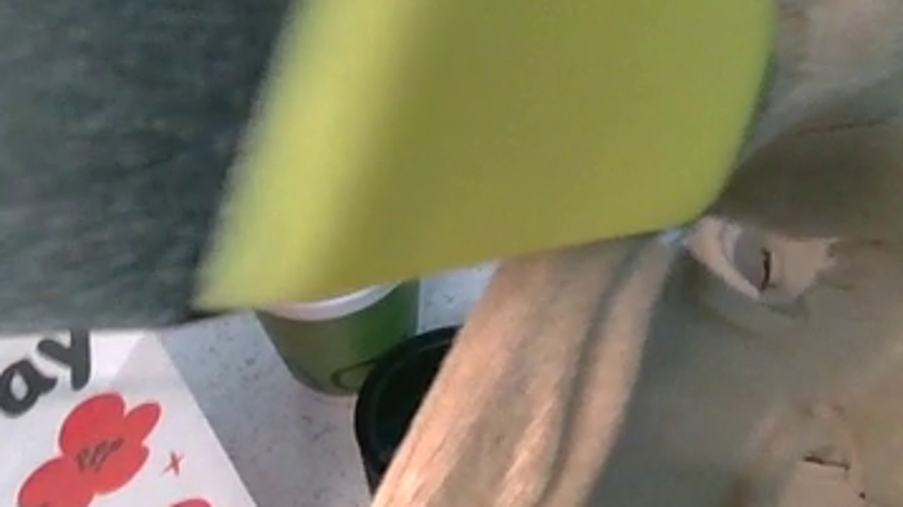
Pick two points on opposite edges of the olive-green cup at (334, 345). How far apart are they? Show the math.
Physical size ≈ 5.9 cm
Edges: (281, 355), (415, 331)
Size in pixels = √((415 - 281)² + (355 - 331)²) = 136 px
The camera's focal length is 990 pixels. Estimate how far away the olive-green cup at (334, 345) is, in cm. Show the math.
Distance from the camera = focal length × physical size / size in pixels = 990 × 5.9 / 136 = 42.9 cm
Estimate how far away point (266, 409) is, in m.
0.474
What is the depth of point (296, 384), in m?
0.480
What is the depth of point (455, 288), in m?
0.491
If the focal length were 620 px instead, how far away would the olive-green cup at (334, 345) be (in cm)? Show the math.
Distance from the camera = focal length × physical size / size in pixels = 620 × 5.9 / 136 = 26.9 cm
